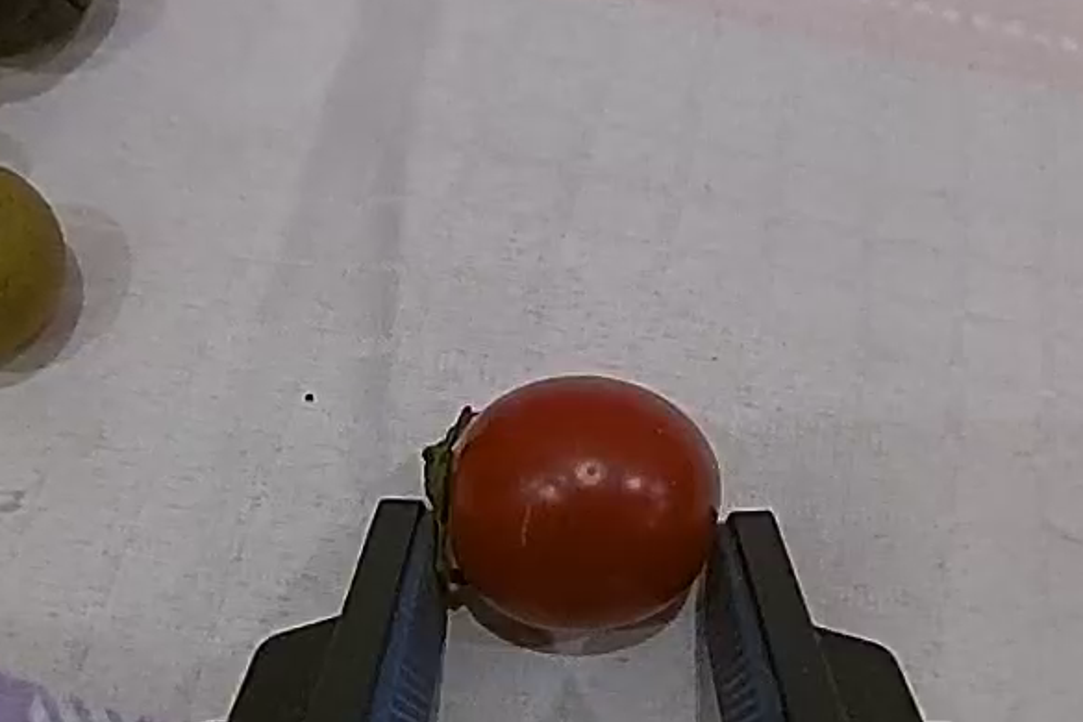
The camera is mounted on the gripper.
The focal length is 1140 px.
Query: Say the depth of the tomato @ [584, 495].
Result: 0.110 meters
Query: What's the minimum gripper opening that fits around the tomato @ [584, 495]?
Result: 0.029 meters
